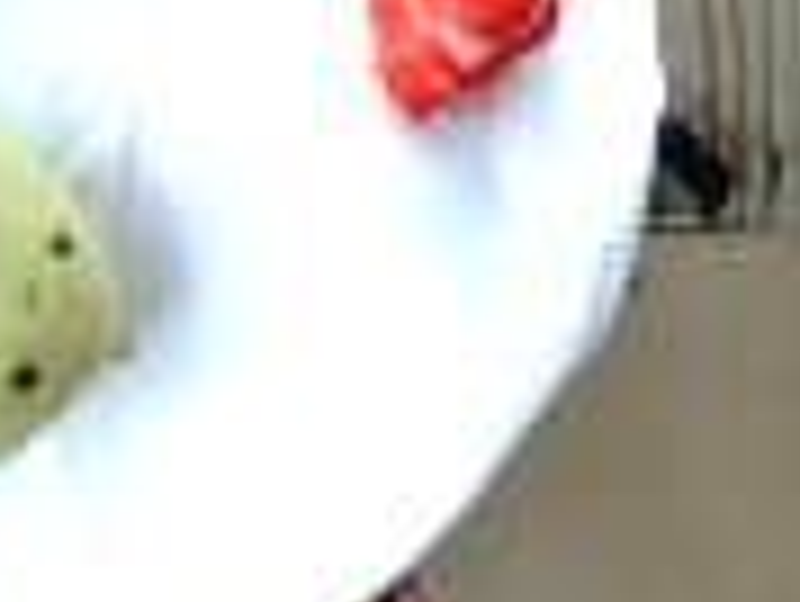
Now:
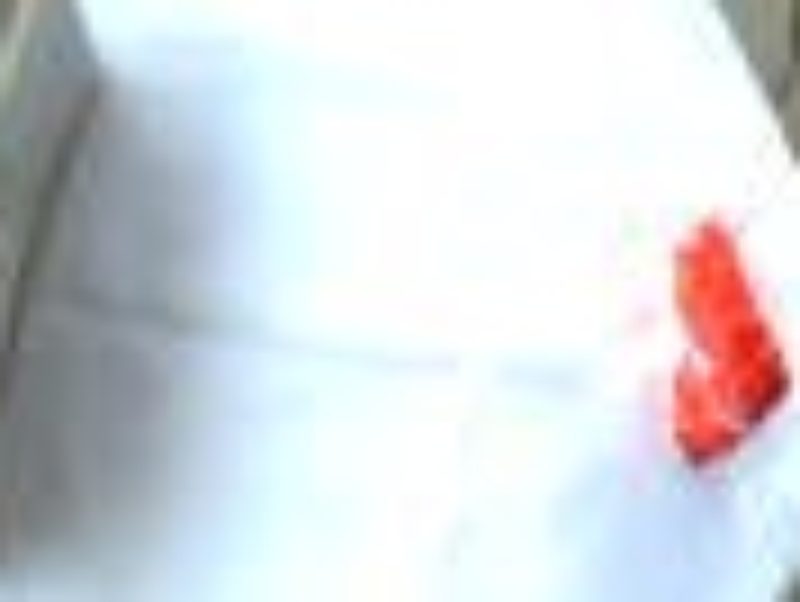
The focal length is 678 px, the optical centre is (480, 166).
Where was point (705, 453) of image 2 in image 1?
[427, 93]
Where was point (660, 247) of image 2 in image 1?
out of view
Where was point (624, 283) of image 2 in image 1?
out of view
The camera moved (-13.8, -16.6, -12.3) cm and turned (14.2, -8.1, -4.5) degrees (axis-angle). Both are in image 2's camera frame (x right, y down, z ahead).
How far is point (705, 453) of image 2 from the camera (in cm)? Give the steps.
In image 1: (427, 93)
Lens distortion: too large to triangulate
Depth ≈ 45.4 cm
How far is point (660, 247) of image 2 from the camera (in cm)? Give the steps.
In image 1: out of view, so can't triangulate
Depth ≈ 49.5 cm
